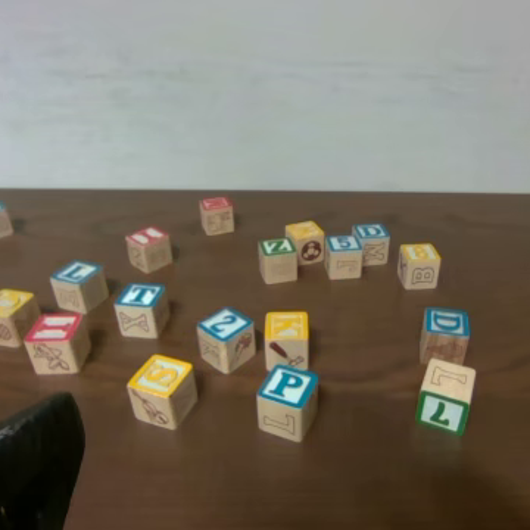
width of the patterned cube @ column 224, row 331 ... 4 centimeters
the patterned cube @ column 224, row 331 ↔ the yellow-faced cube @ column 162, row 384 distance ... 6 centimeters
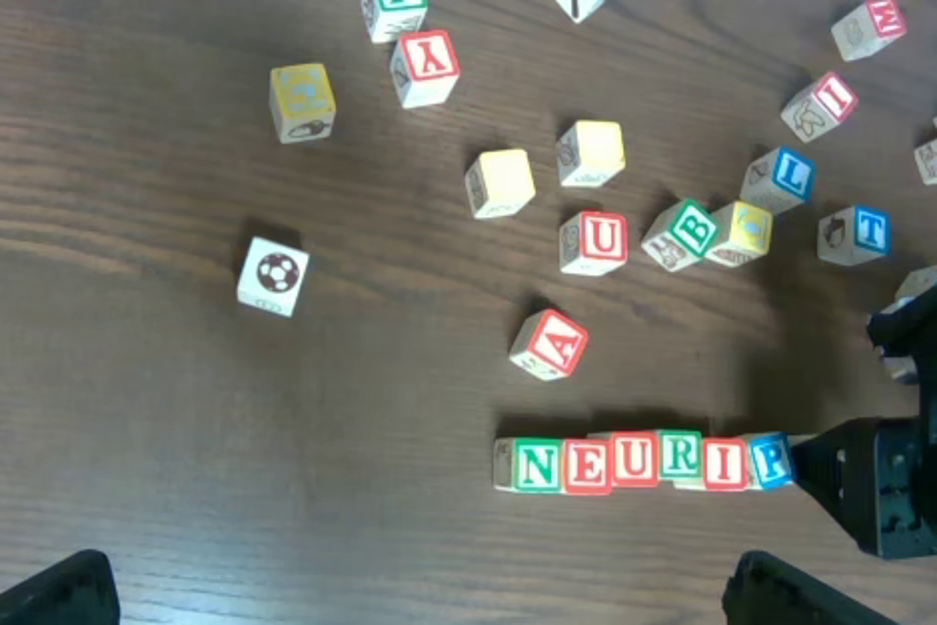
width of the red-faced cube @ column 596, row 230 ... 4 centimeters
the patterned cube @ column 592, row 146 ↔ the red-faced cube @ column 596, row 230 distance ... 5 centimeters
